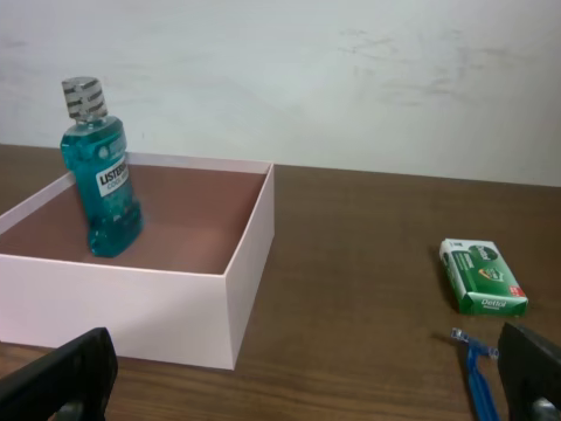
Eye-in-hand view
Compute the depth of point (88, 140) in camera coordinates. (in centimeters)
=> 34.6
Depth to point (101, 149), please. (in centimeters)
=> 35.2
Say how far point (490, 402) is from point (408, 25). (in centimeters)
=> 45.9
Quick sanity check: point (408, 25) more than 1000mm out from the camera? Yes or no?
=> No
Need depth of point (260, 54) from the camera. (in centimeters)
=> 55.9
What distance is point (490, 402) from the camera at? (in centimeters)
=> 26.0
